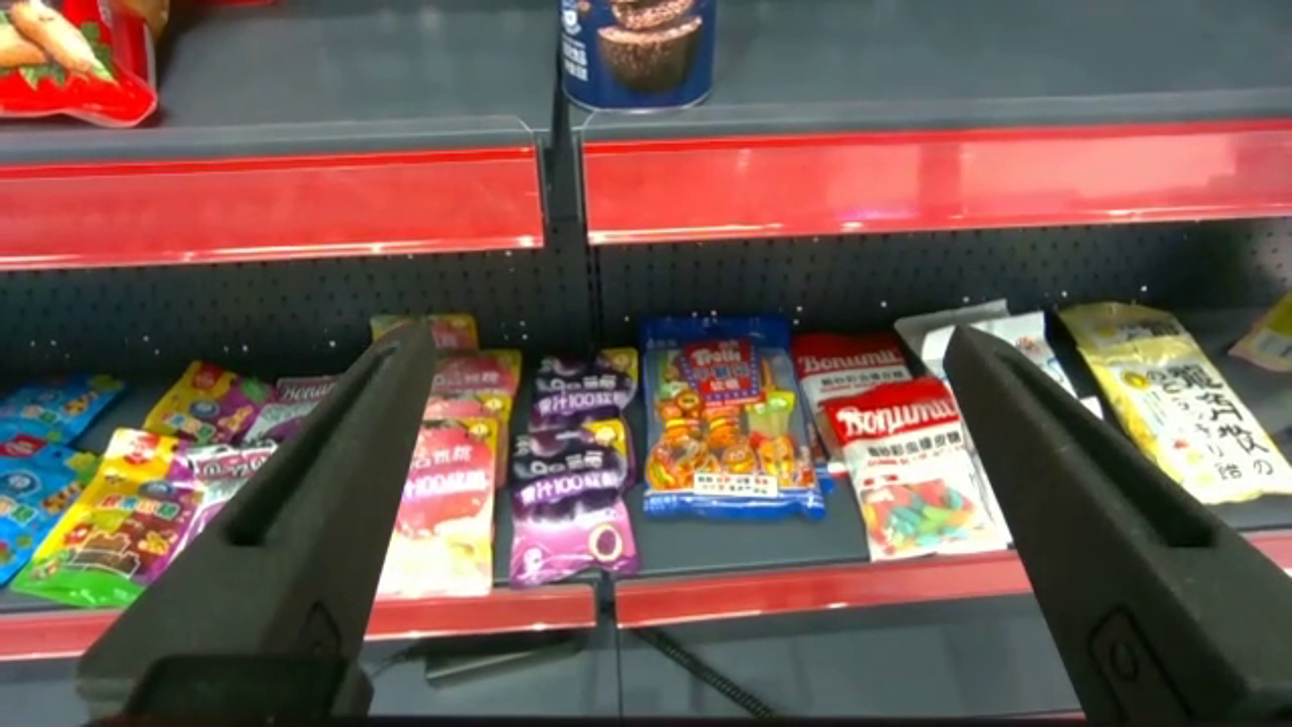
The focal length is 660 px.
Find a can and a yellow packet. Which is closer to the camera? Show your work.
Can: pixel (638, 43), depth ≈ 25.1 cm
Yellow packet: pixel (1196, 431), depth ≈ 66.3 cm
Comparison: 25.1 < 66.3
Closer: can
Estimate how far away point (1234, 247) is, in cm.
75.1
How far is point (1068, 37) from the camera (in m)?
0.32
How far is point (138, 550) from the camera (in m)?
0.61
